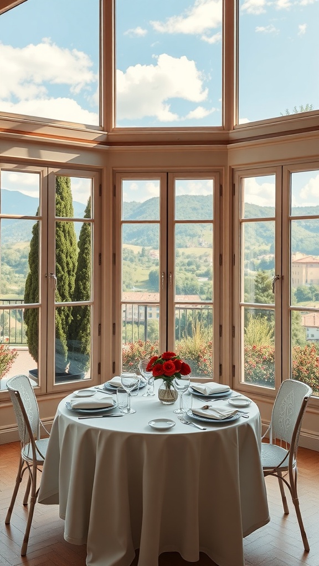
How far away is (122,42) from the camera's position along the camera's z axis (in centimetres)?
468

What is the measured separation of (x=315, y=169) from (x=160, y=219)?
4.65 feet

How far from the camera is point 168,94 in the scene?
469cm

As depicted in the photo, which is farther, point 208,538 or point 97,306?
point 97,306

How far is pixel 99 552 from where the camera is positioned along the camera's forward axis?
2357 mm

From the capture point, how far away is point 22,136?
4168mm

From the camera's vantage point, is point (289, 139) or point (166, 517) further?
point (289, 139)

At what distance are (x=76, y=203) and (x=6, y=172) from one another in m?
0.67

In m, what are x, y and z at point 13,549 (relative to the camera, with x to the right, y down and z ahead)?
(-0.78, 1.42, 2.67)

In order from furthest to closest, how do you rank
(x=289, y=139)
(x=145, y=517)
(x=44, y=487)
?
(x=289, y=139)
(x=44, y=487)
(x=145, y=517)

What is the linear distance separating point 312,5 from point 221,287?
2.48 m

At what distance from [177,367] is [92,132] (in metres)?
2.70

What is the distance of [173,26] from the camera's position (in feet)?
15.2

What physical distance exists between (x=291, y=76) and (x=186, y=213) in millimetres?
1473

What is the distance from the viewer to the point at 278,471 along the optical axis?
2.78 m

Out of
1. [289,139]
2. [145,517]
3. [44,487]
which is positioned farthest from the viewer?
[289,139]

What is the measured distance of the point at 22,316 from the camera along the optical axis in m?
4.36

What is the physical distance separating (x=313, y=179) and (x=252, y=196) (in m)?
0.56

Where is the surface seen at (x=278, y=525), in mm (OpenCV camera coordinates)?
(699, 1429, 2949)

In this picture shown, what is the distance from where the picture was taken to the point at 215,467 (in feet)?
7.77

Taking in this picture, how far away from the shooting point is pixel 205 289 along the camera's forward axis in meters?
4.64

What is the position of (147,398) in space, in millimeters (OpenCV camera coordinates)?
(-73, 684, 2953)
